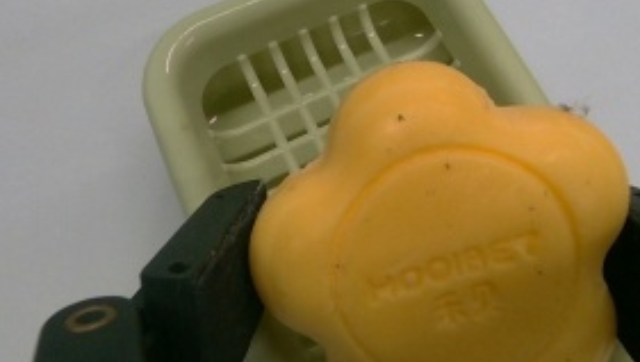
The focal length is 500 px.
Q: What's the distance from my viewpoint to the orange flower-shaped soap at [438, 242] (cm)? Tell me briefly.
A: The camera sees the orange flower-shaped soap at [438, 242] at a depth of 6.8 cm.
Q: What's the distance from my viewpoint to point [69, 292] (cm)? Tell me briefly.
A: The camera sees point [69, 292] at a depth of 14.1 cm.
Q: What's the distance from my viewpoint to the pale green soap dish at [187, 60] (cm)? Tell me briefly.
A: The camera sees the pale green soap dish at [187, 60] at a depth of 12.4 cm.
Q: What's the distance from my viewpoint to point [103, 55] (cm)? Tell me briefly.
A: The camera sees point [103, 55] at a depth of 16.1 cm.
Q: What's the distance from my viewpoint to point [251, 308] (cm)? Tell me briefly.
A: The camera sees point [251, 308] at a depth of 8.4 cm.
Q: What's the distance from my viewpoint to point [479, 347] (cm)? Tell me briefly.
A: The camera sees point [479, 347] at a depth of 7.1 cm.
